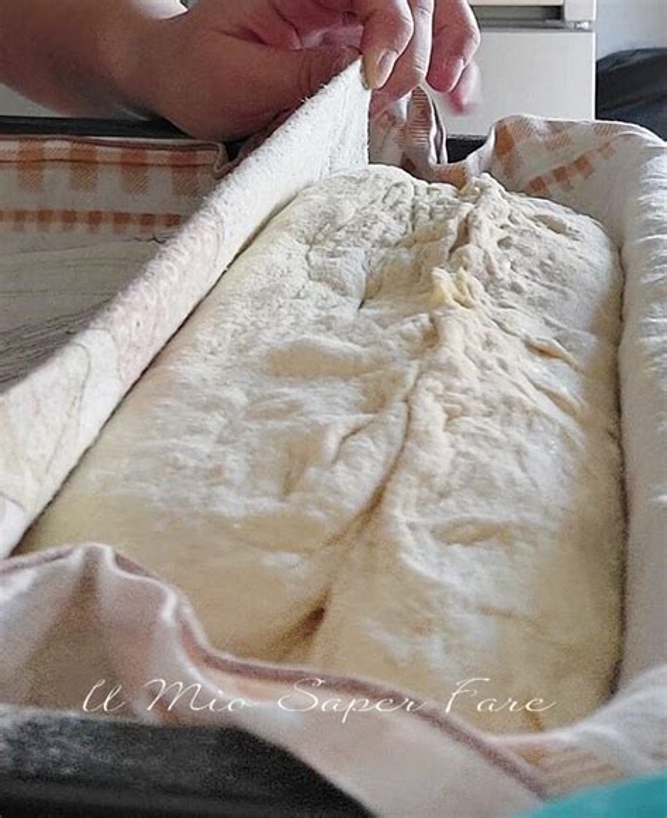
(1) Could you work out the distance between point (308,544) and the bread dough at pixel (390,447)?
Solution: About 5.4 cm
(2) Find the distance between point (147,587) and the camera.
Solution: About 53.8 cm
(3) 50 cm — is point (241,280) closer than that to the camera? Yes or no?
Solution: No
